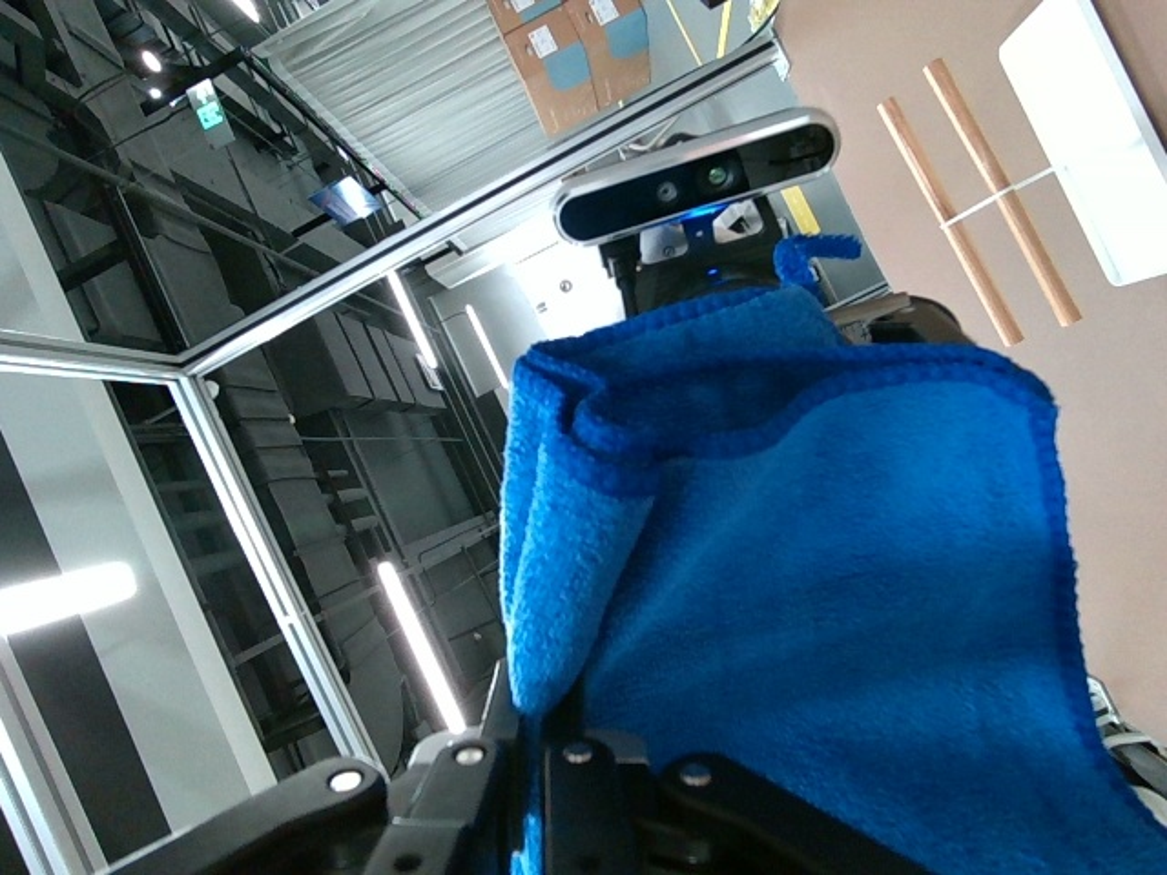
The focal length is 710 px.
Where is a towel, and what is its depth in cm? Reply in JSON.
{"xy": [821, 620], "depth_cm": 15.3}
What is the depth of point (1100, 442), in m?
0.749
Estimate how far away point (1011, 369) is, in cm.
15.1
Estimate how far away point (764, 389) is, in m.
0.155
